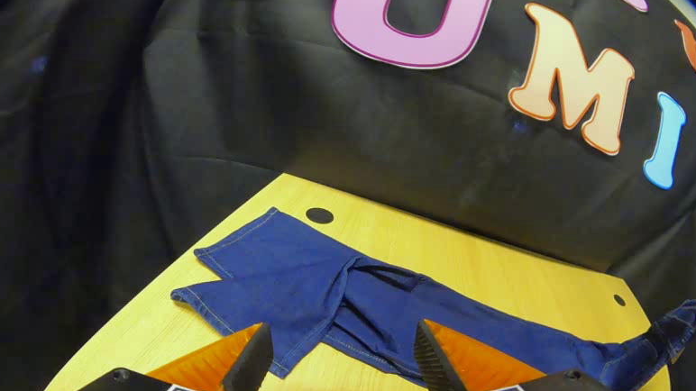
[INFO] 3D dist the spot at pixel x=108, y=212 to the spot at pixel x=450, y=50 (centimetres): 82.4
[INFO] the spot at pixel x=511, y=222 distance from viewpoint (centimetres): 57.7
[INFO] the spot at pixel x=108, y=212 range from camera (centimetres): 51.2
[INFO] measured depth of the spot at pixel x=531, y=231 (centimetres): 57.4
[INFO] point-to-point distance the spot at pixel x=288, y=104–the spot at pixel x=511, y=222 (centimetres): 57.1
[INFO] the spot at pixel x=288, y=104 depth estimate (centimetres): 56.9
